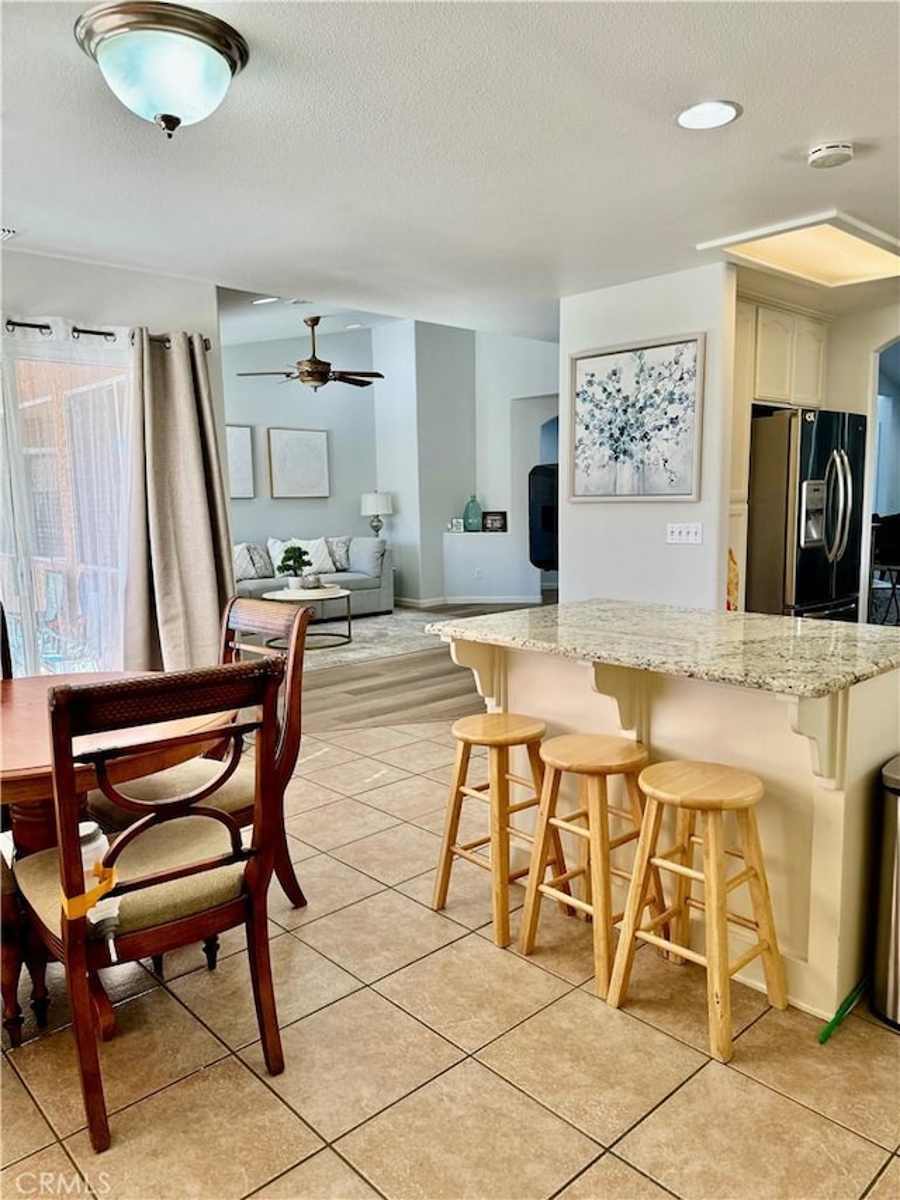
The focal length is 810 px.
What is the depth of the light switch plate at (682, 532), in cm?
427.7
